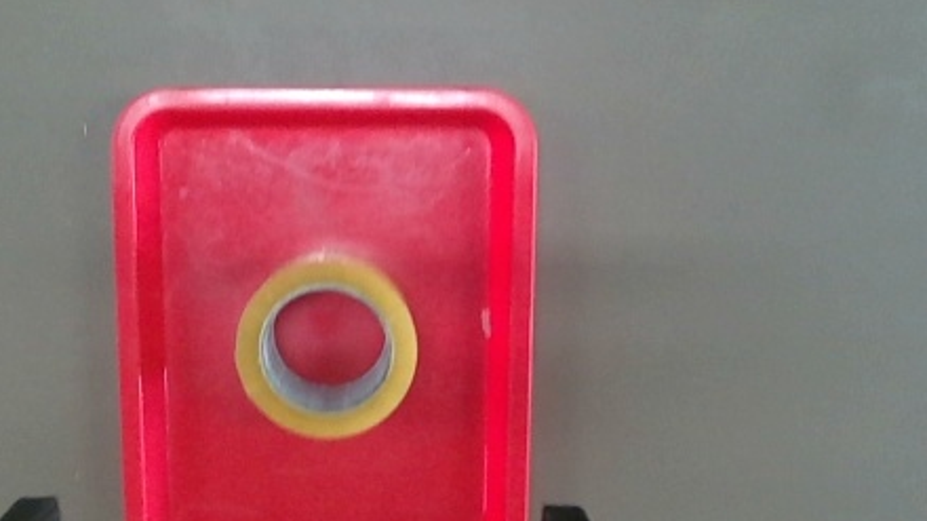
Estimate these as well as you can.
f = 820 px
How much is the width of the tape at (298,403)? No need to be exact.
11cm.

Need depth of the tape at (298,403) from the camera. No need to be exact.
51cm.

